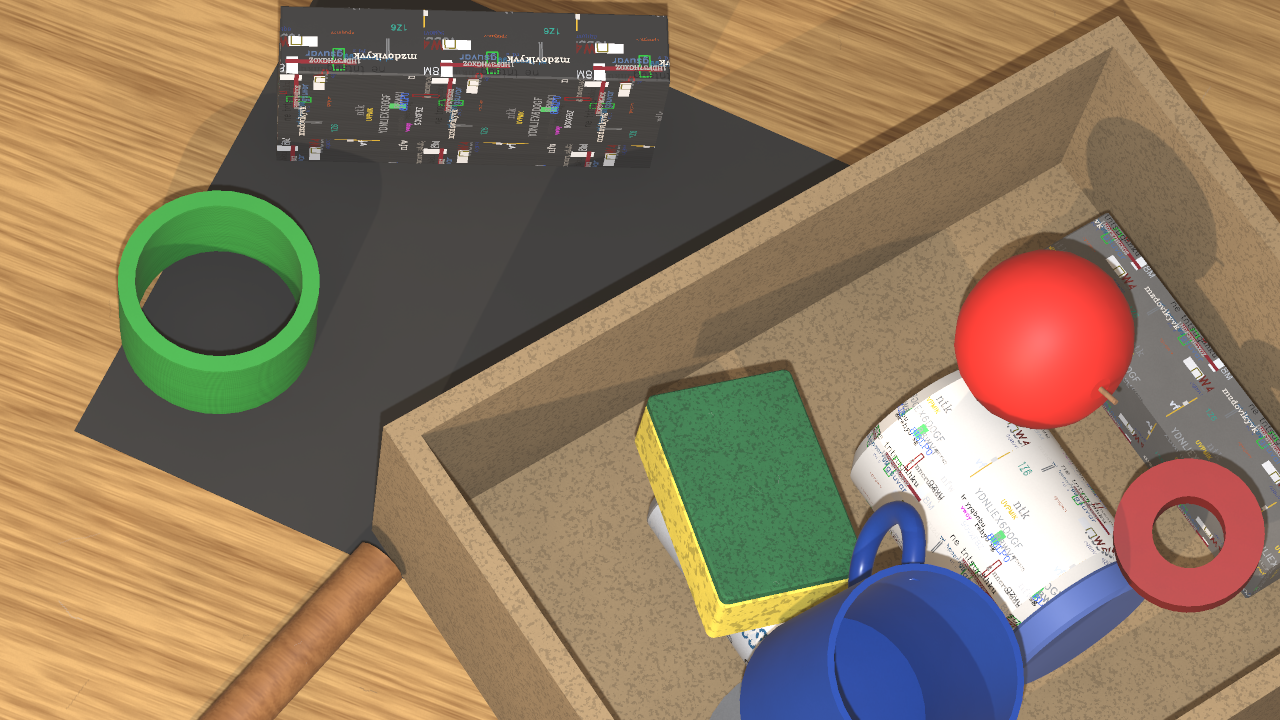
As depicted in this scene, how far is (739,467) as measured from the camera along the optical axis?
65.57 inches

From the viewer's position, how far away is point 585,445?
1.768m

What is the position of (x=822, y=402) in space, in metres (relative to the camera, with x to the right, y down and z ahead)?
(0.086, 0.020, 1.789)

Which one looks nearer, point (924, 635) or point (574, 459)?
point (924, 635)

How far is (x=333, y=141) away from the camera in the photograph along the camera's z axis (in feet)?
5.898

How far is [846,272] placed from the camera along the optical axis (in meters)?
1.799

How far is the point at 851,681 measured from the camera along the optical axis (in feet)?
5.409

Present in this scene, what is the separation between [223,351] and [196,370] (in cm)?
5.7

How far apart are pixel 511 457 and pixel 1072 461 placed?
10.56 inches

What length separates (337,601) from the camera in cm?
169.9

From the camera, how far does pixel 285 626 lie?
1.698m

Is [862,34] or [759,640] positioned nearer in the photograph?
[759,640]

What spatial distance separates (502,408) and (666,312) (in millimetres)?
87

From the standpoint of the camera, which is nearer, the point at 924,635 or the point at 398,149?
the point at 924,635

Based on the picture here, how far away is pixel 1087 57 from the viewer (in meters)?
1.746

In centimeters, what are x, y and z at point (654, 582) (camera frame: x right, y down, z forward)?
(0.7, 10.2, 174.3)

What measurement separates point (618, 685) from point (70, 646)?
24.7cm
